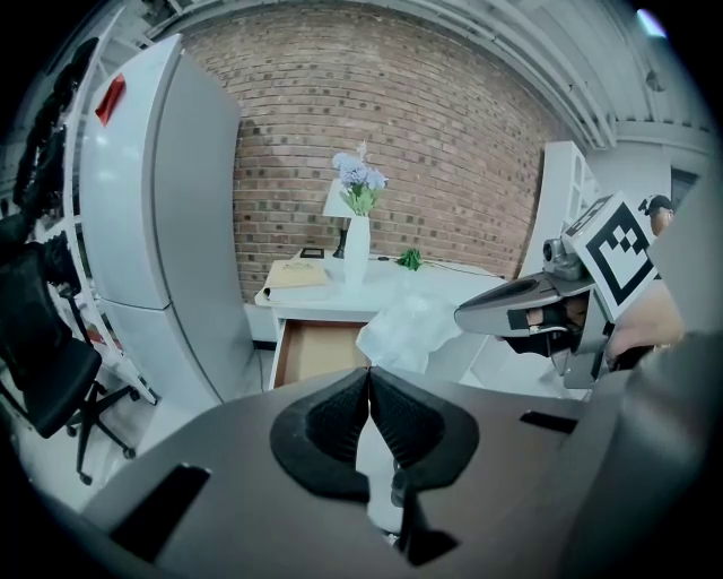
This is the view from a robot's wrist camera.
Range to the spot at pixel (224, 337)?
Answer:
roughly 0.715 metres
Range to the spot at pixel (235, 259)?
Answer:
roughly 0.824 metres
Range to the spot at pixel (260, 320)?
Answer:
roughly 1.044 metres
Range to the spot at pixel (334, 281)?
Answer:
roughly 0.559 metres
